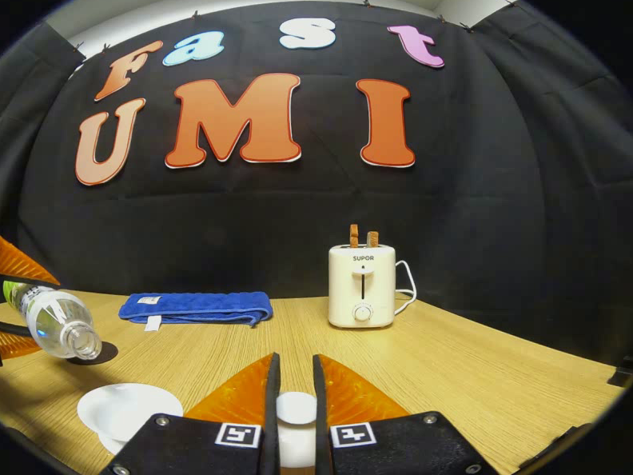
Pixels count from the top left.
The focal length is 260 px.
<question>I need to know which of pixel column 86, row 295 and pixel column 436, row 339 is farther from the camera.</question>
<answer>pixel column 86, row 295</answer>
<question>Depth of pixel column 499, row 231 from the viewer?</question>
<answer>62.2 cm</answer>
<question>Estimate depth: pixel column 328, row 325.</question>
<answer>48.7 cm</answer>
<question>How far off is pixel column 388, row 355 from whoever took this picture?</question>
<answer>33.6 cm</answer>
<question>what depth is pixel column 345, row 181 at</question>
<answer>67.9 cm</answer>
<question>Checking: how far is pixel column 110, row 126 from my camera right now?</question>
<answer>60.6 cm</answer>
